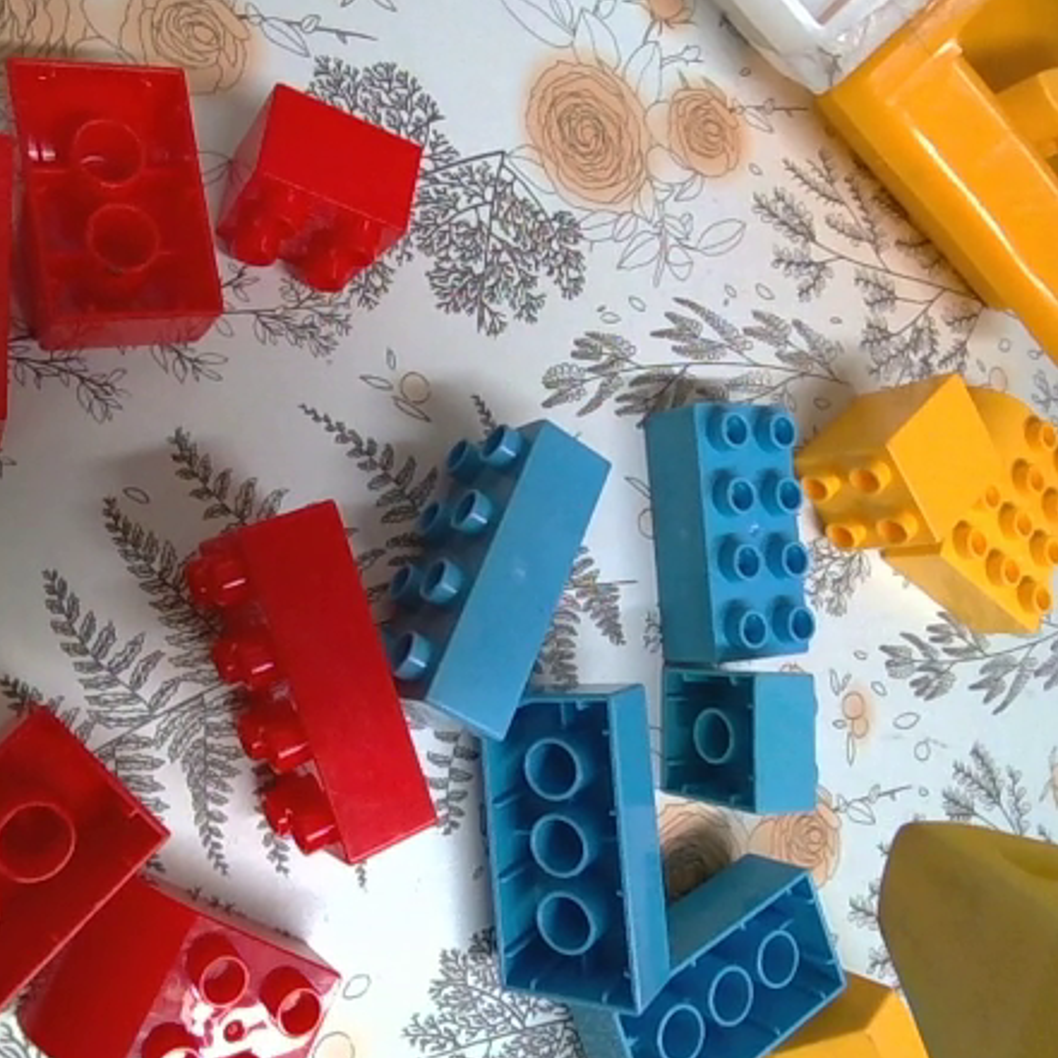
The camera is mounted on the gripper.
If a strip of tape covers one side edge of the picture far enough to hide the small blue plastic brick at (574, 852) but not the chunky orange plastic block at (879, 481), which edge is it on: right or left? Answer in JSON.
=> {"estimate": "left"}
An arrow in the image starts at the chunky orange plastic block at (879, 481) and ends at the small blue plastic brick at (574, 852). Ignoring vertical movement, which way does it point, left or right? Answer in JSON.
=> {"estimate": "left"}
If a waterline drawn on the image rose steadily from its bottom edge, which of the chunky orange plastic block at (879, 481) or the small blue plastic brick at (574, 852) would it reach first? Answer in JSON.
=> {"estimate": "the small blue plastic brick"}
